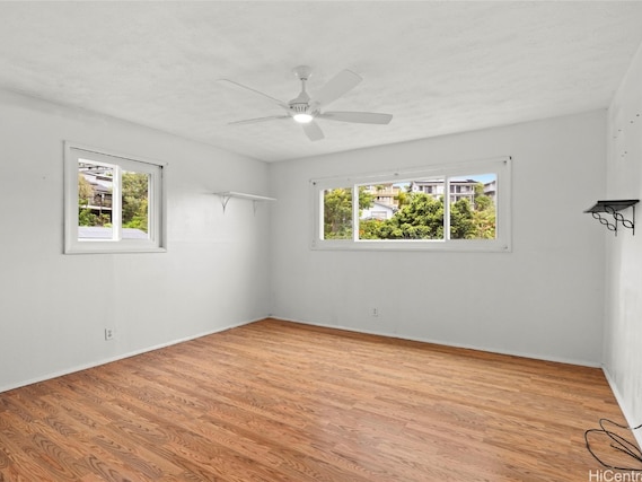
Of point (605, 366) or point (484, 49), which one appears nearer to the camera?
point (484, 49)

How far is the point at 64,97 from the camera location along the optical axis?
3.23m

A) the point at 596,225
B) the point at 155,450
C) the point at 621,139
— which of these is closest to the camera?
the point at 155,450

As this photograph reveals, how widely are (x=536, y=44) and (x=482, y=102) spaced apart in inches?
38.4

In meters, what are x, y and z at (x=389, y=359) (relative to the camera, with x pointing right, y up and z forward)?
(0.69, -1.19, 3.82)

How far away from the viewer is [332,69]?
8.70 feet

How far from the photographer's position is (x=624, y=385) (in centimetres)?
268

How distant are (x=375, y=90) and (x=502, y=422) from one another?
2571 mm

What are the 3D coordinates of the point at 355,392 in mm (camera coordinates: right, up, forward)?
(275, -1190, 3000)

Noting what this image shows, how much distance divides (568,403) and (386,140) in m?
3.14

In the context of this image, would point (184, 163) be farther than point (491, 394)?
Yes

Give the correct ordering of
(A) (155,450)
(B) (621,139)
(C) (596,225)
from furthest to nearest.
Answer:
(C) (596,225) > (B) (621,139) > (A) (155,450)

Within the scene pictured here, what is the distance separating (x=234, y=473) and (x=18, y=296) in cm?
242

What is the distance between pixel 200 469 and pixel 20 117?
10.0 feet

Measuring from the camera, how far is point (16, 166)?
307 centimetres

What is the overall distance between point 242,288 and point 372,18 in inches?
158

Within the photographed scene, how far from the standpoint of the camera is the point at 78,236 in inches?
139

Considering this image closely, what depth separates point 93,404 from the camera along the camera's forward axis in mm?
2753

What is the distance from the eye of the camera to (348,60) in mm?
2530

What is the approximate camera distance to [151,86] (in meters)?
3.00

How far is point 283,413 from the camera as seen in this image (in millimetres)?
2621

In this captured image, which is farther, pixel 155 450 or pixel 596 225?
pixel 596 225

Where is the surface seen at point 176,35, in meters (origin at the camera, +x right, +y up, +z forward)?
(-0.85, 1.21, 2.25)
